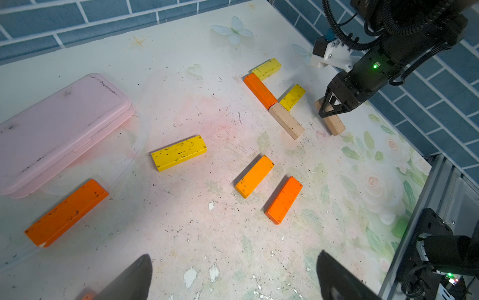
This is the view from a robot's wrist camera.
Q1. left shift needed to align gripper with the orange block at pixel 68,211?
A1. yes

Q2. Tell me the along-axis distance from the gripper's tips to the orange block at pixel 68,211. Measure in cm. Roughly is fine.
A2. 11 cm

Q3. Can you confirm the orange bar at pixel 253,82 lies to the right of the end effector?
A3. yes

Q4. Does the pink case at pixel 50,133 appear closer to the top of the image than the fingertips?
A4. yes

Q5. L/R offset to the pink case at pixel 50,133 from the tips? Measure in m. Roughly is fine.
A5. 0.26 m left

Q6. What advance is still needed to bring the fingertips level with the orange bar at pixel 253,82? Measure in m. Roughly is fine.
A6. 0.35 m

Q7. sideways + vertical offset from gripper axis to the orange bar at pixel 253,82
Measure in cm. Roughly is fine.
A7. 4 cm right, then 6 cm up

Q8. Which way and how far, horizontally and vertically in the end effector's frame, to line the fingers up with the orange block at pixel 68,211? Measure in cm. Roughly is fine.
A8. 22 cm left, then 7 cm down

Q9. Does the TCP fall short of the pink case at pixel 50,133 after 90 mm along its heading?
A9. yes

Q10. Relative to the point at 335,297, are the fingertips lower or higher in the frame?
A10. higher

